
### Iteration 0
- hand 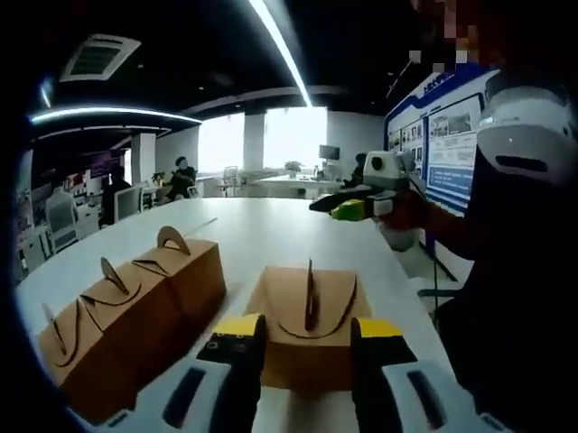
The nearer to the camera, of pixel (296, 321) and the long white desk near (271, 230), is pixel (296, 321).
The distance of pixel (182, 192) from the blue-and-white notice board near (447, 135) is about 386 centimetres.

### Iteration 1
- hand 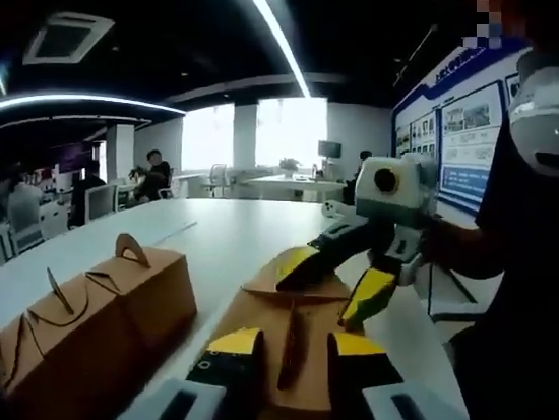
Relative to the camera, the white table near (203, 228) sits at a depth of 61 centimetres.
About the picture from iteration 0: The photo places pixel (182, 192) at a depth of 281 centimetres.
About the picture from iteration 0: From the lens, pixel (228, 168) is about 406 centimetres away.
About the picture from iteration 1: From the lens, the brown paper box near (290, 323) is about 11 centimetres away.
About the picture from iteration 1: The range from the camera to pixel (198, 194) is 432 centimetres.
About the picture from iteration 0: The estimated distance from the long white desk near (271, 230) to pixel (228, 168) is 419 centimetres.
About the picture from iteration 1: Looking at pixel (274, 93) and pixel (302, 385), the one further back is pixel (274, 93).
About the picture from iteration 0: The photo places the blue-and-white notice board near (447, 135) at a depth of 130 centimetres.
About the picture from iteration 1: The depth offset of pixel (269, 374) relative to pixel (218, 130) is -444 centimetres.
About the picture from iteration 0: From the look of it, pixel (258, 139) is 406 centimetres from the camera.
